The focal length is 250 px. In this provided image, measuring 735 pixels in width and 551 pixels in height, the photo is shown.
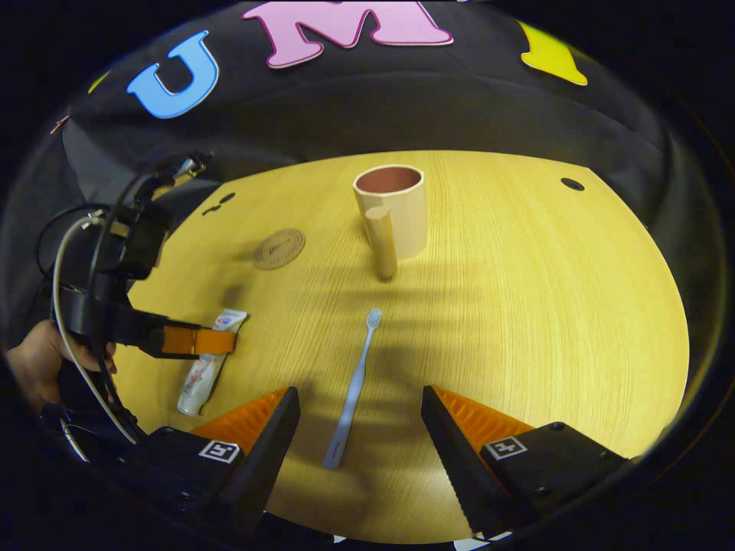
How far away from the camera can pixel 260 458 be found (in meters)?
0.062

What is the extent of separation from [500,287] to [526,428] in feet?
0.624

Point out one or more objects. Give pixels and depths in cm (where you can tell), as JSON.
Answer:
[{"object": "cup", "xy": [392, 210]}, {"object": "toothbrush", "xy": [353, 386], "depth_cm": 20.2}, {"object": "coaster", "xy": [279, 249], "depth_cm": 36.2}, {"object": "toothpaste", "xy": [206, 371], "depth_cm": 21.6}]

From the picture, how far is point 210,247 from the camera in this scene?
0.426 metres

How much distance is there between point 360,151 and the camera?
549 mm

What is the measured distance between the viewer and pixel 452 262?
27.5 centimetres

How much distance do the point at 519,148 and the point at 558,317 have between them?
489mm

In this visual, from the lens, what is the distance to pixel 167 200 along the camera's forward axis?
0.631 meters

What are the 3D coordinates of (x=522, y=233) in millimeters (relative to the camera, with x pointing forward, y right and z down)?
(283, 211, -67)

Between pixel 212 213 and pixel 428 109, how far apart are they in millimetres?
607

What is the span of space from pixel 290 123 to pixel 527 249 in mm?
570

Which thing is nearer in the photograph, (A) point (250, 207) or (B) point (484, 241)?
(B) point (484, 241)

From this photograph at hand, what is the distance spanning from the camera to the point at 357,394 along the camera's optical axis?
19.7cm

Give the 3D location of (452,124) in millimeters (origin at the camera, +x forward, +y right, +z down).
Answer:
(422, 191, -378)

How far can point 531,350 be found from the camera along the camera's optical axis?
184mm

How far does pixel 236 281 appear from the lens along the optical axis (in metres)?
0.337

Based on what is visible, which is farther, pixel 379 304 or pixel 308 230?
pixel 308 230

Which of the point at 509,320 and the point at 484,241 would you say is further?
the point at 484,241
